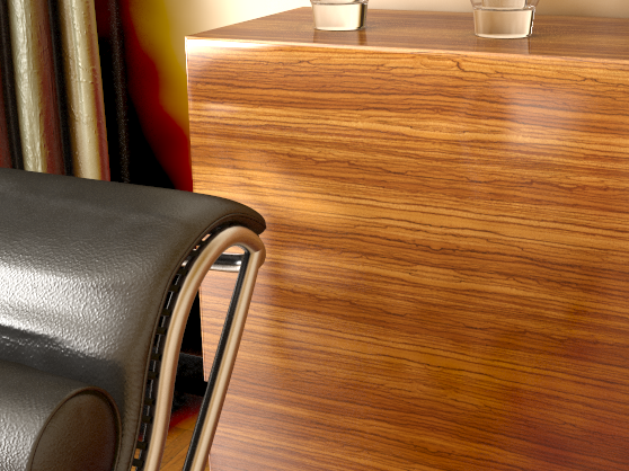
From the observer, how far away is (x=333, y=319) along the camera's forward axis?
1.57 m

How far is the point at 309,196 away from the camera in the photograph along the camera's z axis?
152 centimetres

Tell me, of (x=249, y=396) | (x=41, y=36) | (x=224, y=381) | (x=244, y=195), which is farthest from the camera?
(x=41, y=36)

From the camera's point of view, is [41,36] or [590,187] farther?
[41,36]

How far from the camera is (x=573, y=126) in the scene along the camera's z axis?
1307 millimetres

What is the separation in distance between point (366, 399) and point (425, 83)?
1.70ft

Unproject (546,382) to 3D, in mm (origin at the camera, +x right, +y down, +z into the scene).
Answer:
(333, 211, 1442)

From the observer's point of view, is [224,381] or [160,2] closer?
[224,381]

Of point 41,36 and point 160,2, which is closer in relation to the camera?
point 41,36

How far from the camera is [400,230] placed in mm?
1468

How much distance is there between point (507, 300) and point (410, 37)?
41cm

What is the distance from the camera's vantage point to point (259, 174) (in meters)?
1.54

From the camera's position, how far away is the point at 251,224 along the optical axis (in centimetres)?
112

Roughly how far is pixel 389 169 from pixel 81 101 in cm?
74

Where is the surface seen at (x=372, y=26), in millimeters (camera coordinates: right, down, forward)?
(94, -338, 1592)

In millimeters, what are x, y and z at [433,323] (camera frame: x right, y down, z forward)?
(178, 132, 1494)

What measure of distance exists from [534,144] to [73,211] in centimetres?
63

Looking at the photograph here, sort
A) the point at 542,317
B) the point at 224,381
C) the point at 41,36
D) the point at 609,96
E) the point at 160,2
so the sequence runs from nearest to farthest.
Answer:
the point at 224,381 < the point at 609,96 < the point at 542,317 < the point at 41,36 < the point at 160,2

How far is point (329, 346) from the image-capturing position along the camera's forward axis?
5.21ft

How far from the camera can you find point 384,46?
139 cm

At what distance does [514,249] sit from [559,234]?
69 millimetres

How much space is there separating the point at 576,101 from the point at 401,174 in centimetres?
27

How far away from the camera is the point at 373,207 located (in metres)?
1.48
